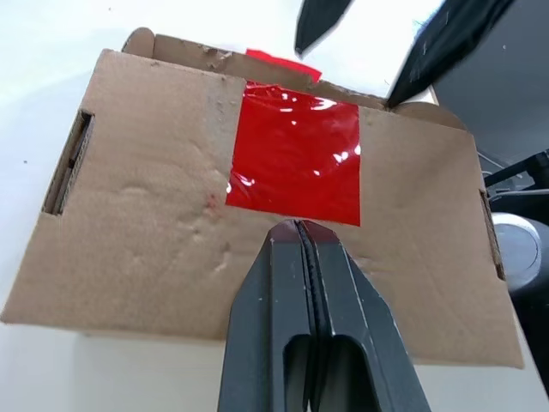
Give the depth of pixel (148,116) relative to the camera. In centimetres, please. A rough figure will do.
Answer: 11 centimetres
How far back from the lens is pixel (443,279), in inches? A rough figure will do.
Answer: 4 inches
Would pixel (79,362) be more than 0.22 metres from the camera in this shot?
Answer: No
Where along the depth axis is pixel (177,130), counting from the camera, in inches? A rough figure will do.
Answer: 4 inches
